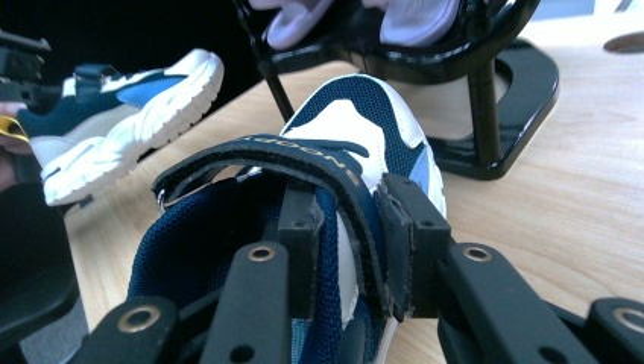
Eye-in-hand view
depth of the spot at pixel (87, 184)
Tell me briefly.

Roughly 0.318 metres.

Which is nearer in depth, the spot at pixel (517, 238) or the spot at pixel (474, 288)? Tell me briefly.

Should be the spot at pixel (474, 288).

Ranking the spot at pixel (486, 255) and the spot at pixel (164, 181) by distance from the camera, which comes out farther? Answer in a sentence.

The spot at pixel (164, 181) is more distant.

Give me the range from the camera to the spot at pixel (316, 334). Tell me briefly.

About 0.078 metres.

